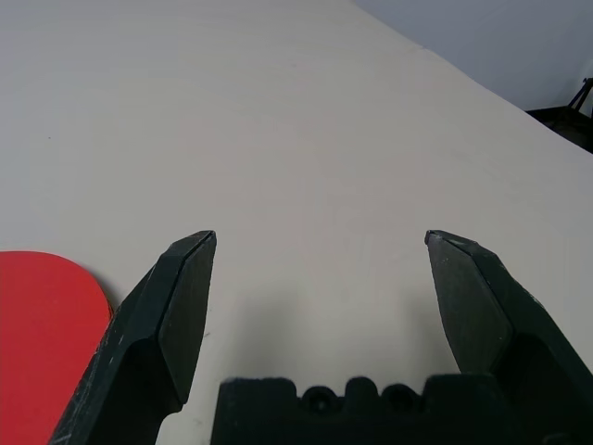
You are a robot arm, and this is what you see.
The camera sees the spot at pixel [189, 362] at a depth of 95 mm.
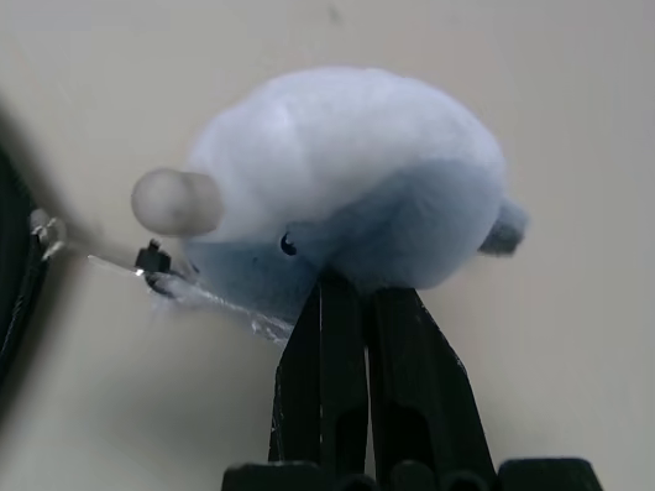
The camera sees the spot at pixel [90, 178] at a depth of 149 mm.
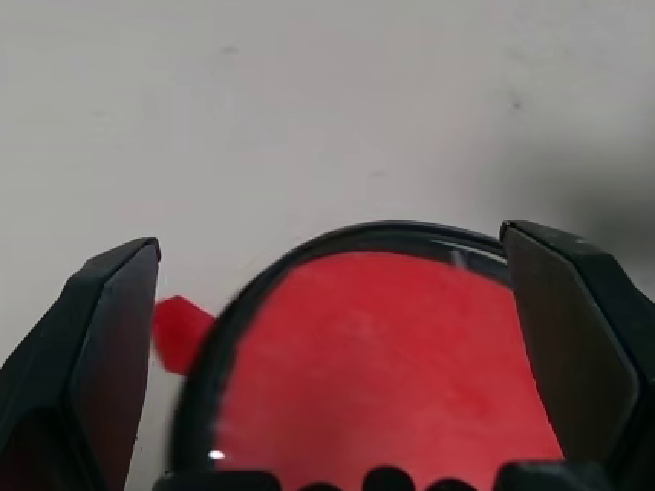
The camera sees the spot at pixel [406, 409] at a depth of 219 mm.
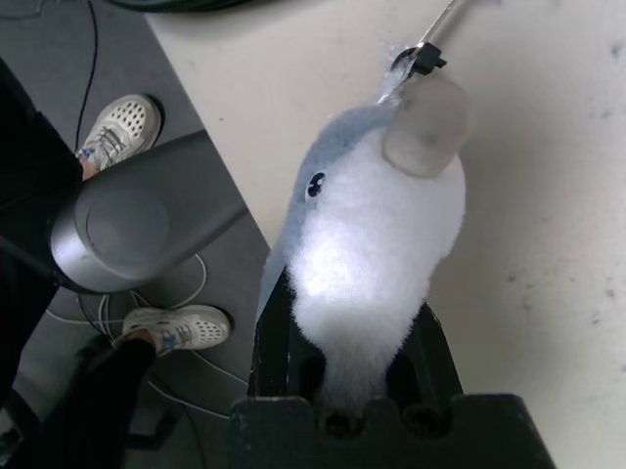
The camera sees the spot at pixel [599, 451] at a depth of 159 mm.
